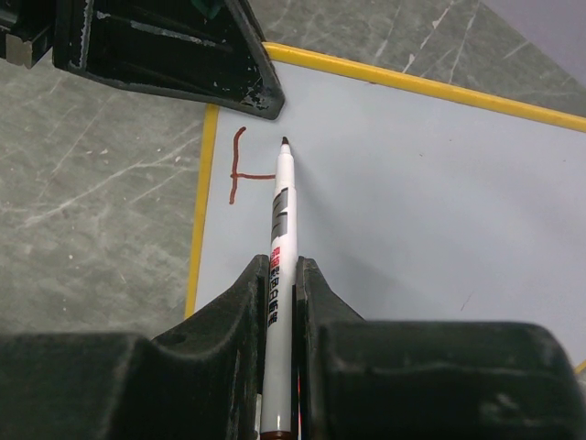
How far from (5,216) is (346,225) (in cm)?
30.2

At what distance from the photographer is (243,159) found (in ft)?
0.688

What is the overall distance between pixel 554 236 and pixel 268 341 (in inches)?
8.89

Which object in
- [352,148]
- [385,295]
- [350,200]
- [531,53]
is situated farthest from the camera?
[531,53]

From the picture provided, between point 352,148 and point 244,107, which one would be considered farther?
point 352,148

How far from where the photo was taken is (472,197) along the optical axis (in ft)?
0.760

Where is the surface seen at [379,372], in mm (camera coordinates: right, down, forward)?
(7, 12, 32)

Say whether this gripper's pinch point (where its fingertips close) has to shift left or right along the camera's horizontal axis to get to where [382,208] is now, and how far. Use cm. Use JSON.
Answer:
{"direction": "right", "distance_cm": 5.5}

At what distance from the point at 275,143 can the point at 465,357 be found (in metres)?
0.180

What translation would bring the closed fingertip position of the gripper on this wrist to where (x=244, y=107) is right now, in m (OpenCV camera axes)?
(-0.020, -0.068, 0.028)

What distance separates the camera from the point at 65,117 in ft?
1.245

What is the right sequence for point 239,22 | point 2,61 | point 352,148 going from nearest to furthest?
point 239,22 → point 352,148 → point 2,61

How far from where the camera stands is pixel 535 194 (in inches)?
9.15

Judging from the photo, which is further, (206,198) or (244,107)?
(206,198)

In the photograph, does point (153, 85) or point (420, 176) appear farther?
point (420, 176)

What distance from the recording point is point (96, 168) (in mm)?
375

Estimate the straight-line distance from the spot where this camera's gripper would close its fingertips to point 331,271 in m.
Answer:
0.118

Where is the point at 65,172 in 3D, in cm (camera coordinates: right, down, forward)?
(-20.9, -4.4, 36.8)

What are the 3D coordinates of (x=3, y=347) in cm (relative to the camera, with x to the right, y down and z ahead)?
(-2.5, 1.1, 3.5)

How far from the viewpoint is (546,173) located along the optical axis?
0.223m

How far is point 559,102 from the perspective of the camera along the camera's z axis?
0.550 m

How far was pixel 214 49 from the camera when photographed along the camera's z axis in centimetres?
15.6

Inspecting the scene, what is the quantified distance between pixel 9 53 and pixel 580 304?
0.374 m

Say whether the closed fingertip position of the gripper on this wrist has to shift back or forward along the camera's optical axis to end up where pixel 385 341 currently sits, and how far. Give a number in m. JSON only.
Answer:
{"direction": "back", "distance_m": 0.116}

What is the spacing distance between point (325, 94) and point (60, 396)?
174mm

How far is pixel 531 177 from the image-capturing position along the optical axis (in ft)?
0.737

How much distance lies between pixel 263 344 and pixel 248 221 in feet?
0.419
